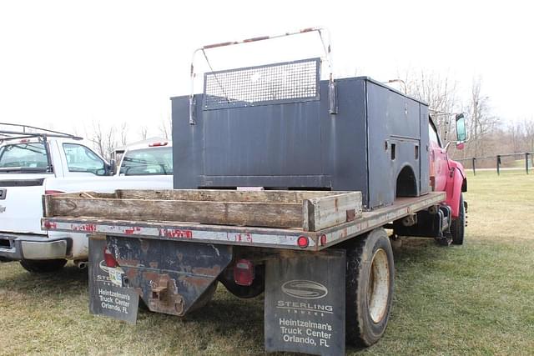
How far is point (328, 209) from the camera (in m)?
2.928
